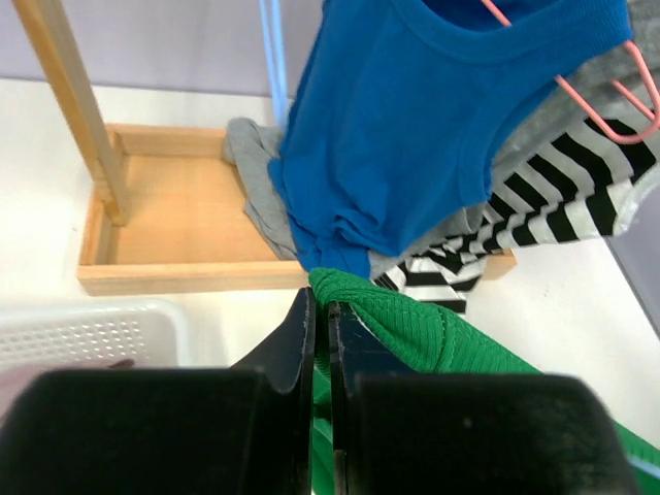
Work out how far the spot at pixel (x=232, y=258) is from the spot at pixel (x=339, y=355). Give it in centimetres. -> 47.4 centimetres
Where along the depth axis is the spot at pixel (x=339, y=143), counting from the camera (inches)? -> 19.4 inches
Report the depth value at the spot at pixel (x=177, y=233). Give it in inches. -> 21.3 inches
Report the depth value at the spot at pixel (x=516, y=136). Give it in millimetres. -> 386 millimetres
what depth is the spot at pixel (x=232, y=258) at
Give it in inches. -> 21.4 inches
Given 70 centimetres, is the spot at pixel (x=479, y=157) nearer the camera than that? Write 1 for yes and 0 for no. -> 1
